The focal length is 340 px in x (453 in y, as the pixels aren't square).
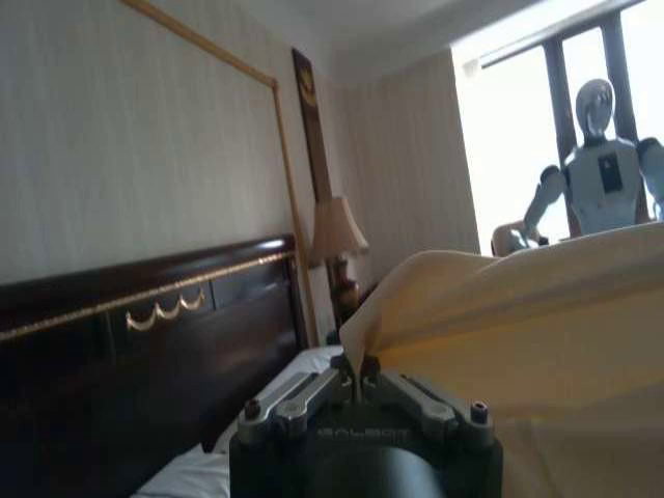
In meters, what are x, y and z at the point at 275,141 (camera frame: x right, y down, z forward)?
(-0.404, -0.542, 2.207)

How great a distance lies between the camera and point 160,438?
1120 millimetres

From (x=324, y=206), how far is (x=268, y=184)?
0.413 meters

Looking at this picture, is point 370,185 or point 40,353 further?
point 370,185

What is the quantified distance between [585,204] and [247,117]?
182.6 centimetres

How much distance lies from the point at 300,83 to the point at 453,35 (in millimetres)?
1631

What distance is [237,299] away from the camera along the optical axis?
5.238 ft

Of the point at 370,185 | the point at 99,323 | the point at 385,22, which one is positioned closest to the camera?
the point at 99,323

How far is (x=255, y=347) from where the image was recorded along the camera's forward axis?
1675 mm

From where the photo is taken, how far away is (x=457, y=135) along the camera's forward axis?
3421mm

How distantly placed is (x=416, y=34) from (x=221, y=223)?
2.656m

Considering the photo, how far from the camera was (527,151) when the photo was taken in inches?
162.55

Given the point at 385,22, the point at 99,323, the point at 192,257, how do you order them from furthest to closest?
the point at 385,22, the point at 192,257, the point at 99,323

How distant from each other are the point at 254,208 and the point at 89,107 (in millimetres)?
875

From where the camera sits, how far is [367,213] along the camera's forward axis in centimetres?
374.0

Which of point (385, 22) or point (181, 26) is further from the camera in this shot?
point (385, 22)

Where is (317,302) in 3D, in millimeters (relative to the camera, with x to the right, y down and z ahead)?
(-136, 266, 2383)

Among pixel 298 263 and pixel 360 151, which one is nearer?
pixel 298 263

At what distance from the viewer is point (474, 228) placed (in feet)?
11.024

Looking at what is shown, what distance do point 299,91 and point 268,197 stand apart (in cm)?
94.5

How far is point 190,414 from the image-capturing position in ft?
4.093

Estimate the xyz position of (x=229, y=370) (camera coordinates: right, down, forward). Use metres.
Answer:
(-0.472, 0.392, 1.480)

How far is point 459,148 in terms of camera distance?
11.205ft
